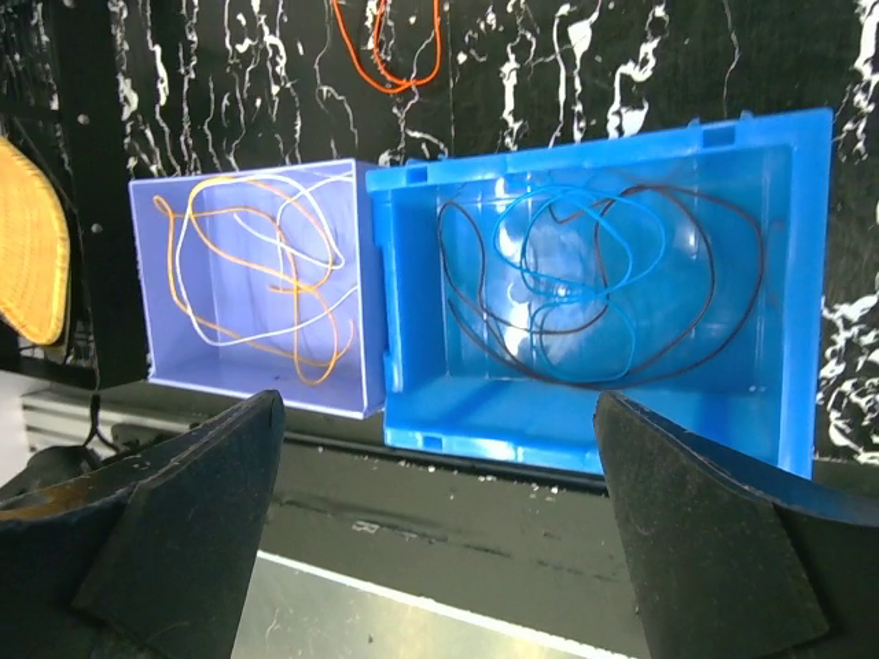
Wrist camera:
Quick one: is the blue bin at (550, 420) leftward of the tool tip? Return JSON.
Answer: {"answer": false}
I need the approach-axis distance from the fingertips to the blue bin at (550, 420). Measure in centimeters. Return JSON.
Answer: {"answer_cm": 7.4}
